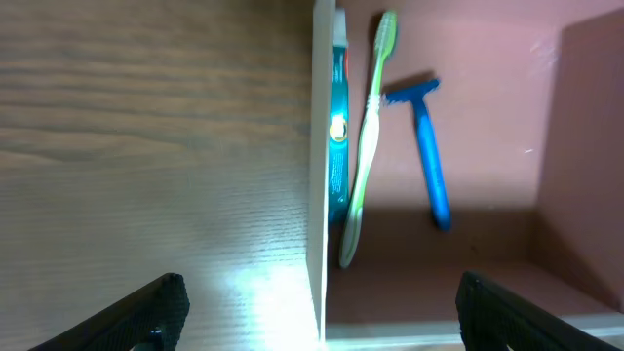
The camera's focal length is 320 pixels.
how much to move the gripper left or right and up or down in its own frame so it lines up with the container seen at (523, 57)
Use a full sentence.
The alignment correction needed for the container seen at (523, 57) in the gripper frame is 15.9 cm to the right and 4.9 cm up.
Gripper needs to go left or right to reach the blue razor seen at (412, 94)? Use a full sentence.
Relative to the gripper, the blue razor is on the right.
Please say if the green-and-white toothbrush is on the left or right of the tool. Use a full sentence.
Measured against the claw, the green-and-white toothbrush lies right.
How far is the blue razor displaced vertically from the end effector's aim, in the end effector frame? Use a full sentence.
Looking through the wrist camera, the vertical separation between the gripper's forward line and the blue razor is 2.5 cm up.
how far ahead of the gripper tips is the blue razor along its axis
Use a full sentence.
The forward distance from the fingertips along the gripper's pointing direction to the blue razor is 16.2 cm.
